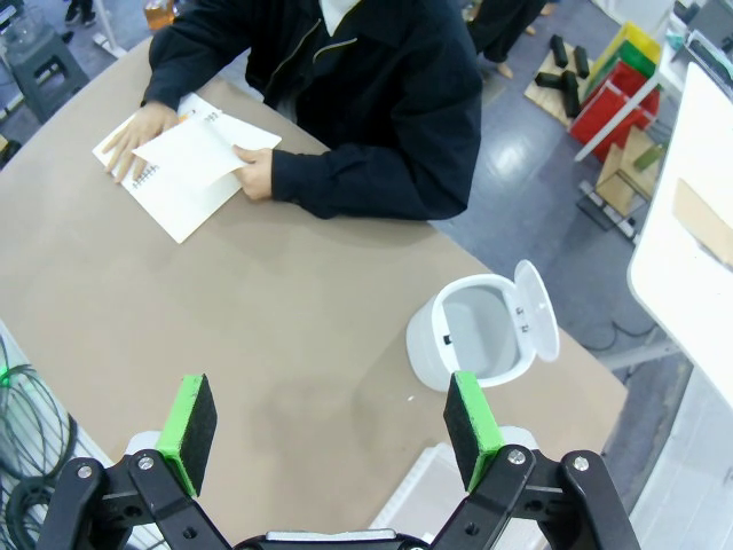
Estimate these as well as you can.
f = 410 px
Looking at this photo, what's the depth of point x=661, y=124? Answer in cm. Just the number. 210.9
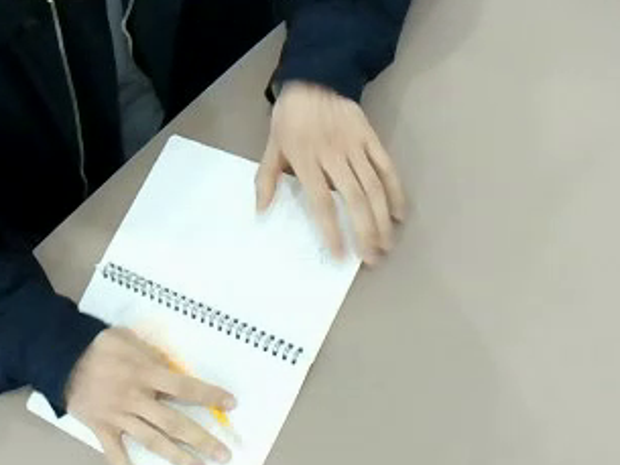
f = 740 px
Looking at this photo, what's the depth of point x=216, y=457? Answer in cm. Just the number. 54.2
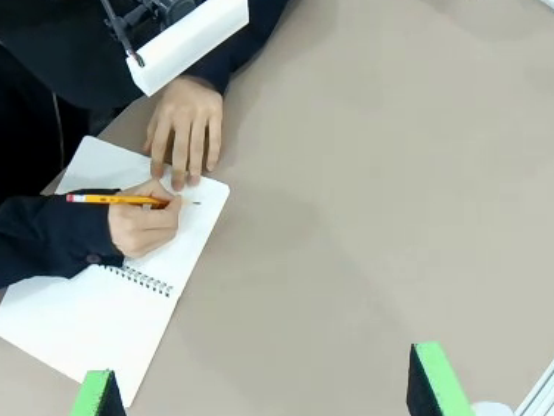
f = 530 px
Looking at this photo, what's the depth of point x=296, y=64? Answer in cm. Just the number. 66.8
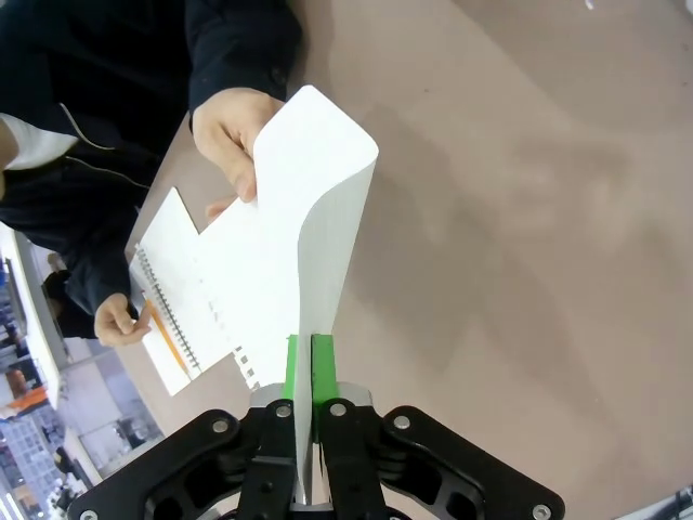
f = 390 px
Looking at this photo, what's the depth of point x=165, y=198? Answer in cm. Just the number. 46.7
